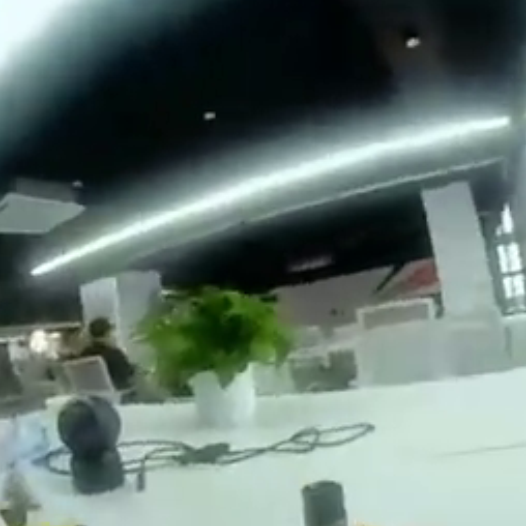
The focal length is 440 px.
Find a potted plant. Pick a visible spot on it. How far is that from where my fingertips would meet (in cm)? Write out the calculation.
Where the fingertips would meet: at (273, 504), depth: about 12.8 cm
Potted plant: at (208, 332), depth: about 91.9 cm
Forward = object depth - fingertip depth = 91.9 - 12.8 = 79.1 cm
Right of the fingertips: about -7.2 cm
Down from the fingertips: about -4.2 cm
Distance = sqrt(forward^2 + right^2 + down^2) = sqrt(79.1^2 + (-7.2)^2 + (-4.2)^2) = 79.5 cm
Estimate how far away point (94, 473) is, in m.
0.581
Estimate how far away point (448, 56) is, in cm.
244.0
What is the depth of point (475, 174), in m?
4.547
